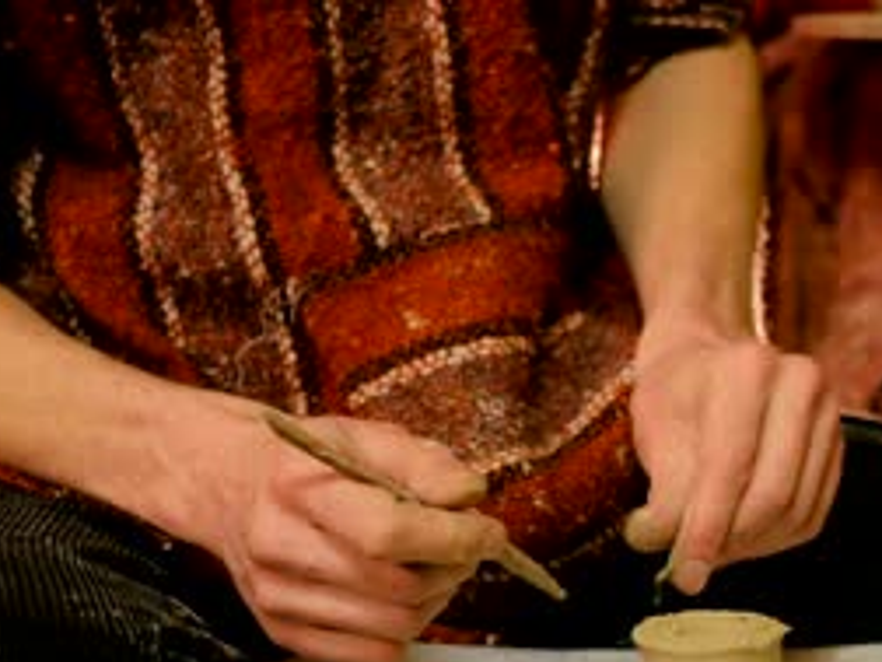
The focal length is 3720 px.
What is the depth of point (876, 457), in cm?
193.8
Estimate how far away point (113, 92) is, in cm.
179.3
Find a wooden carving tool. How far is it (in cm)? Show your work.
Pixel: (400, 492)
Edge pixels: (264, 415), (565, 593)
Apparent size = sqrt((565 - 264)**2 + (593 - 415)**2) = 350 px
Physical size ~ 14.6 cm
Distance = focal length * physical size / apparent size = 3720 * 14.6 / 350 = 155.2 cm
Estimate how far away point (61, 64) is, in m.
1.786
